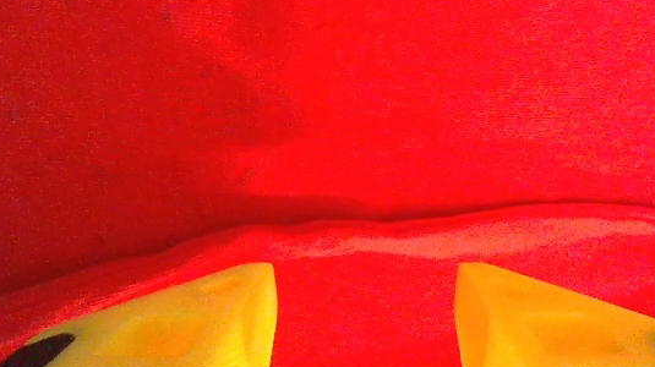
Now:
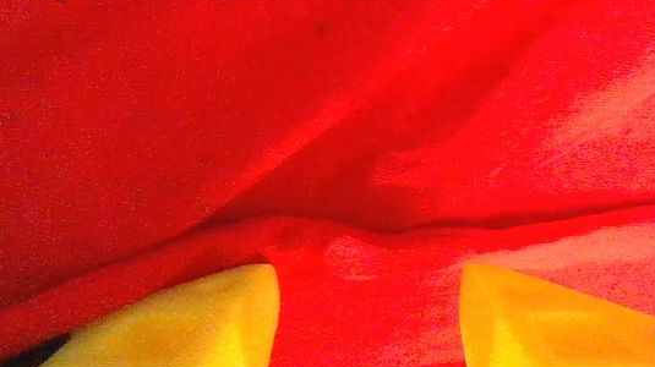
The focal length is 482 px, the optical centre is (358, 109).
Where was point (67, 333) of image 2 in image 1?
on the gripper
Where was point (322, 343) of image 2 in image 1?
out of view
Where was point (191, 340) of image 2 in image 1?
on the gripper
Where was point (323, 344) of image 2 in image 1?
out of view
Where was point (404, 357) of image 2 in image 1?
out of view
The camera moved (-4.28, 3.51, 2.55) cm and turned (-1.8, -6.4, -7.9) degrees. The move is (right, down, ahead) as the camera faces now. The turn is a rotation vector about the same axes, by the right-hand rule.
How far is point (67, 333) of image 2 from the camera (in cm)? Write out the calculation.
Same point in image 1: it moves with the camera, so can't triangulate
Depth ≈ 6.5 cm
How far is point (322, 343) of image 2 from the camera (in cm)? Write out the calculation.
Same point in image 1: out of view, so can't triangulate
Depth ≈ 10.1 cm
